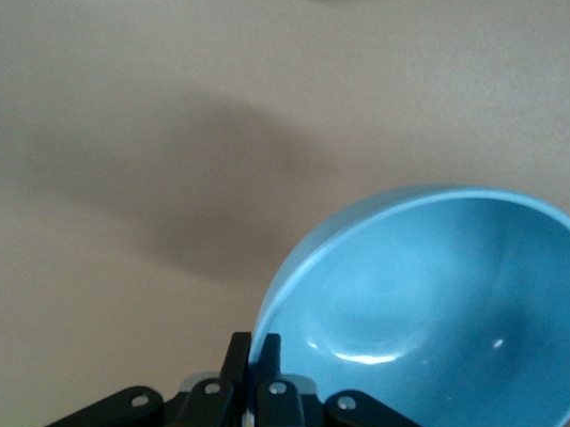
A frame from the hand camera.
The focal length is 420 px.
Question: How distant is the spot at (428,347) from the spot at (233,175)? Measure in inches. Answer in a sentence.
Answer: A straight line from the spot at (233,175) to the spot at (428,347) would be 7.1 inches long.

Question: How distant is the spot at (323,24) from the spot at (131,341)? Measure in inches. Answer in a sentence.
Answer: A straight line from the spot at (131,341) to the spot at (323,24) would be 11.7 inches long.

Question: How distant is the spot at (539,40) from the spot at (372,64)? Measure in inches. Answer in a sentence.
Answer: A straight line from the spot at (372,64) to the spot at (539,40) would be 4.4 inches long.

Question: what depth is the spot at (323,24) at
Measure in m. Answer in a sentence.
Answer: From the viewpoint of this photo, the spot at (323,24) is 0.272 metres away.

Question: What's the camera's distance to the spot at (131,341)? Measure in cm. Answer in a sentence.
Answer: In camera coordinates, the spot at (131,341) has a depth of 35.7 centimetres.

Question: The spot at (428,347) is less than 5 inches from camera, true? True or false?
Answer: false

